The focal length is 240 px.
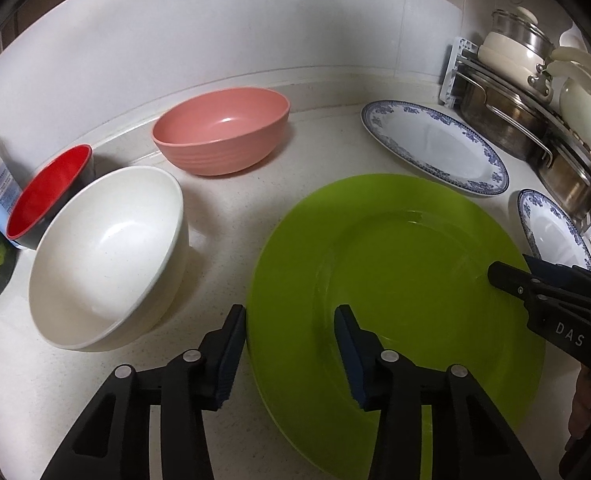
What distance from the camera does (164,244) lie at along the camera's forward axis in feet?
0.471

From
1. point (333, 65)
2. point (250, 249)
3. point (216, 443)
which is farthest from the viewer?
point (333, 65)

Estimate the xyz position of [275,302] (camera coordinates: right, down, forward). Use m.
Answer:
(-0.010, 0.030, 0.113)

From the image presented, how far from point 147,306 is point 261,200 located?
0.384 feet

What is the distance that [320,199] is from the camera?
0.155 metres

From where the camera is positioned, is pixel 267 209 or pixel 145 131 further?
pixel 145 131

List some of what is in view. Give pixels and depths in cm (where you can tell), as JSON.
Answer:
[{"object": "lime-green plate", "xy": [403, 280], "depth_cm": 13.8}, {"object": "cream bowl", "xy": [108, 253], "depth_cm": 13.8}, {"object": "pink bowl", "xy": [222, 129], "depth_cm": 21.9}, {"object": "white counter", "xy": [222, 221], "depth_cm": 16.7}, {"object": "red bowl", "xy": [45, 194]}]

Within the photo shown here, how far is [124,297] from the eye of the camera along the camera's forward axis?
0.129m

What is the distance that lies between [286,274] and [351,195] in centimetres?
7.4

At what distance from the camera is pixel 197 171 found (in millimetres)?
175

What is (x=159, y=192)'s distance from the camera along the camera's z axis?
0.128 metres

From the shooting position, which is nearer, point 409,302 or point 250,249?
point 409,302

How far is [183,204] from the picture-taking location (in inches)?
4.21

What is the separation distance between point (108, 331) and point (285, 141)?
22.2 cm

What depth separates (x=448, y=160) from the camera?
0.229 meters

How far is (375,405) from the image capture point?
0.203 ft

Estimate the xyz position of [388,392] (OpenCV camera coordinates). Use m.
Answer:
(0.029, 0.047, 0.060)

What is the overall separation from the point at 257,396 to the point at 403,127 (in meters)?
0.320
